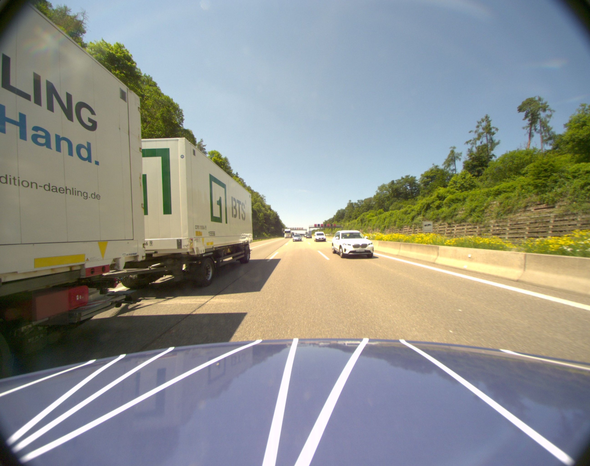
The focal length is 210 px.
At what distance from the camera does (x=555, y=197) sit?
24357 millimetres

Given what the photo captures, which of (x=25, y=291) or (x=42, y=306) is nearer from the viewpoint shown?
(x=25, y=291)

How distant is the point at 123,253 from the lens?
3.26m

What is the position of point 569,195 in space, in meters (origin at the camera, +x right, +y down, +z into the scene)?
(30.26, -4.45, 22.92)

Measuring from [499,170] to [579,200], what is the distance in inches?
661

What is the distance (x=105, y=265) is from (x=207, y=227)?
3.42 metres

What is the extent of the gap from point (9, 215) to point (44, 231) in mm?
306

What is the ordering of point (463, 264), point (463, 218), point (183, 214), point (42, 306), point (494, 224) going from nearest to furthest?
point (42, 306) < point (183, 214) < point (463, 264) < point (494, 224) < point (463, 218)

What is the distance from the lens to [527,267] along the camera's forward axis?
5.66 meters

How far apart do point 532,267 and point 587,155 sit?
3520cm

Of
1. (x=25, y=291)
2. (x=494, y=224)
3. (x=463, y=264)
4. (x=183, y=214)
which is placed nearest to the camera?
(x=25, y=291)

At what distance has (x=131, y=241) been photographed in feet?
11.2

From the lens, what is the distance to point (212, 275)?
668 centimetres

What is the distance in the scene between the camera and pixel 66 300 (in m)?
2.61

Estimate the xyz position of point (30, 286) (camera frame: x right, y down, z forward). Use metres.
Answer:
(-2.72, 0.52, 2.12)

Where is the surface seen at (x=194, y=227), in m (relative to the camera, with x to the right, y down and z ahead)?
(-2.72, -0.21, 5.57)

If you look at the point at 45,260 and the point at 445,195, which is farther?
the point at 445,195

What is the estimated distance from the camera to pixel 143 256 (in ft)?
11.9

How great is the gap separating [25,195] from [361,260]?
38.9ft

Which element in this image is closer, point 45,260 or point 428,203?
point 45,260

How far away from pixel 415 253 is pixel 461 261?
10.2 feet

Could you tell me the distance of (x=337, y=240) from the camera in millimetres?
14205

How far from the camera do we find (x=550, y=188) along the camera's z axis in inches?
981
